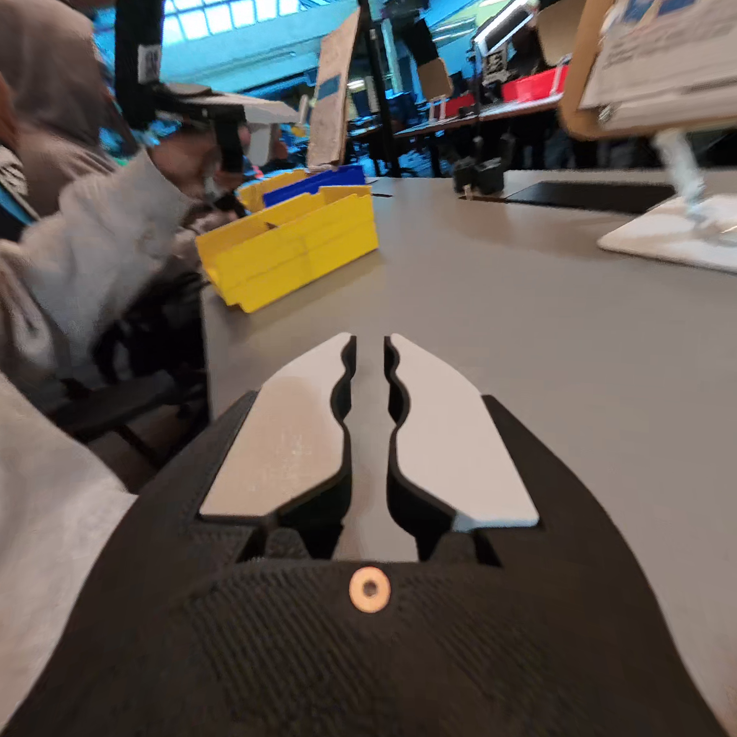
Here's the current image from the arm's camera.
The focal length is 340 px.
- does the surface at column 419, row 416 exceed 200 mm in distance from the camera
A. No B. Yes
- A
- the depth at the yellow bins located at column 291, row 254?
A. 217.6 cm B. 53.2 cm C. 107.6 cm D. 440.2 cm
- B
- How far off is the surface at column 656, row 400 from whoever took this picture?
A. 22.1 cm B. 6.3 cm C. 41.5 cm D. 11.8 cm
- A
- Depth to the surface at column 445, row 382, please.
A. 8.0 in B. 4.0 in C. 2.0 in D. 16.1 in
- B
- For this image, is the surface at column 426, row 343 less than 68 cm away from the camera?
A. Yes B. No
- A
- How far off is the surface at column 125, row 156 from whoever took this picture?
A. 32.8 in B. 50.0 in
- B
